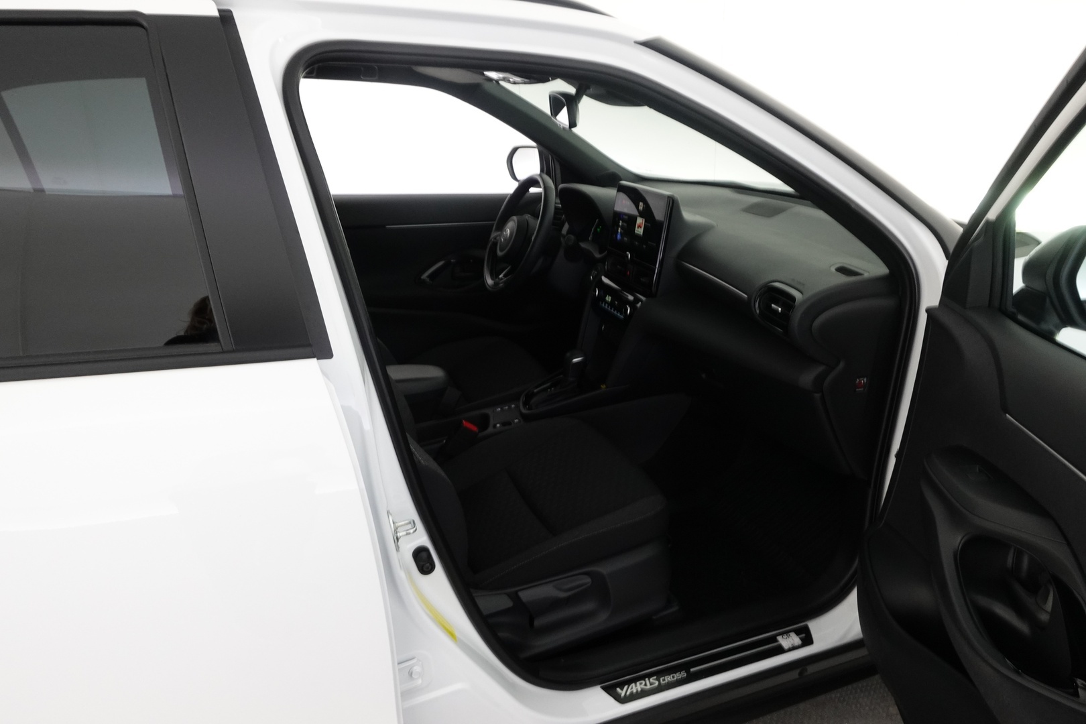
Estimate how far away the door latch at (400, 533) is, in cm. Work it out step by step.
Edges: (388, 510), (397, 551)
Physical size ≈ 5.4 cm
Apparent size = √((397 − 388)² + (551 − 510)²) = 42 px
Focal length ≈ 720 px
Depth = focal length × physical size ÷ apparent size = 720 × 5.4 ÷ 42 = 92.6 cm
